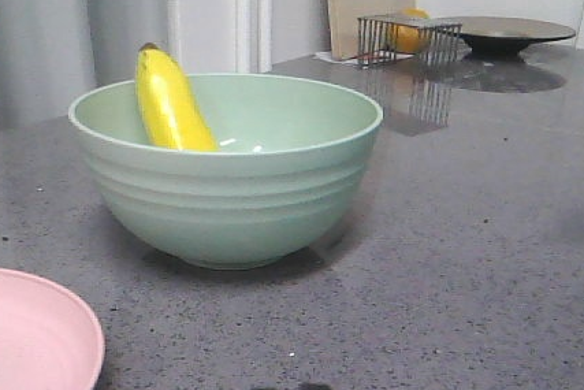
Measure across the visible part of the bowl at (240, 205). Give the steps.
True size ≈ 15.8 cm
Edges: (90, 171), (363, 171)
Apparent size = 363 - 90 = 273 px
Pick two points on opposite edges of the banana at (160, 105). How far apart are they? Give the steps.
True size ≈ 3.9 cm
Edges: (141, 115), (192, 91)
Apparent size = √((192 - 141)² + (115 - 91)²) = 56 px
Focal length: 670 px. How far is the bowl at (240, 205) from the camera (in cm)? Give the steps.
Depth = focal length × true size / apparent size = 670 × 15.8 / 273 = 38.8 cm
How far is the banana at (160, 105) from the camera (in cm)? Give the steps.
Depth = focal length × true size / apparent size = 670 × 3.9 / 56 = 46.7 cm
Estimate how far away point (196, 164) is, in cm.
34.6
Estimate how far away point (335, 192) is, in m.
0.394
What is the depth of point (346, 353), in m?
0.361
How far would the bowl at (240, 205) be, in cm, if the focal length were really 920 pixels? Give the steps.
Depth = focal length × true size / apparent size = 920 × 15.8 / 273 = 53.2 cm
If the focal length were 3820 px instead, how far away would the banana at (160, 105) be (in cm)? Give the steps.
Depth = focal length × true size / apparent size = 3820 × 3.9 / 56 = 266.0 cm
